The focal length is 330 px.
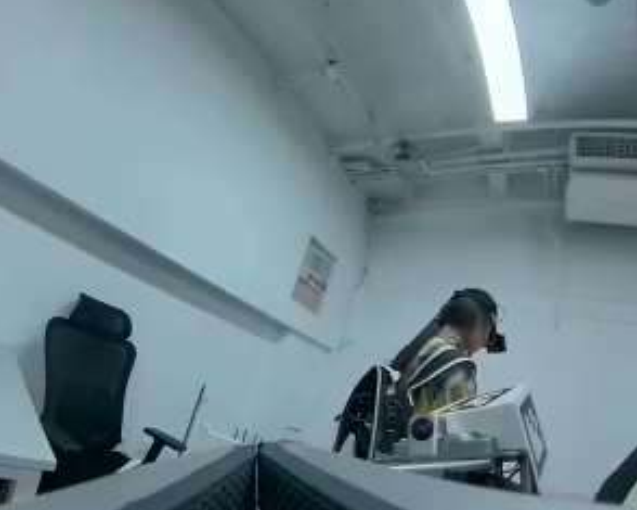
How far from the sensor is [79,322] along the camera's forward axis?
1.182 meters

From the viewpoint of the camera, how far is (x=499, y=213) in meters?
2.909

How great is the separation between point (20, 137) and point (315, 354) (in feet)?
8.258

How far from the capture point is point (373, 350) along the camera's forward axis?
9.042 ft

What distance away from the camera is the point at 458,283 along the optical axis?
9.037 feet

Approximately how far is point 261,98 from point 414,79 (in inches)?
42.04

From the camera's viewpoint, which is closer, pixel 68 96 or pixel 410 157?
pixel 68 96

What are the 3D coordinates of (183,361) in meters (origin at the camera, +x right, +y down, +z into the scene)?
(-0.807, 0.638, 1.775)

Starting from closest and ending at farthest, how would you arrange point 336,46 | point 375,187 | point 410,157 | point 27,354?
point 27,354
point 336,46
point 410,157
point 375,187

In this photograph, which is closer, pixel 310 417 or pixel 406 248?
pixel 310 417

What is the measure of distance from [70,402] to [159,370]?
2.016ft

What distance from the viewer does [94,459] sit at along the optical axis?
1068 millimetres

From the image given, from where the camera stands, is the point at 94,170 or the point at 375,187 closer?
the point at 94,170

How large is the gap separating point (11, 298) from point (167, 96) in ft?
4.190

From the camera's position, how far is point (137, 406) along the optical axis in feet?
4.961

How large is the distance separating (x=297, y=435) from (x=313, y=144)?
2.464 m

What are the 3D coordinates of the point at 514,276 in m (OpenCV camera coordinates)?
(1.626, 0.148, 2.584)

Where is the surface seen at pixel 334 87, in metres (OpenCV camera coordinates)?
(0.142, -1.204, 2.284)

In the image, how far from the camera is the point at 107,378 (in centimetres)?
125.7

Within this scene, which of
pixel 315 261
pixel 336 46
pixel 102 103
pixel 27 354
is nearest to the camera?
pixel 27 354

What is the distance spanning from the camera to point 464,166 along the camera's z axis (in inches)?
104.73

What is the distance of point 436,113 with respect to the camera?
2397 millimetres

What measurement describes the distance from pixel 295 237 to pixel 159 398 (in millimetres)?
1456
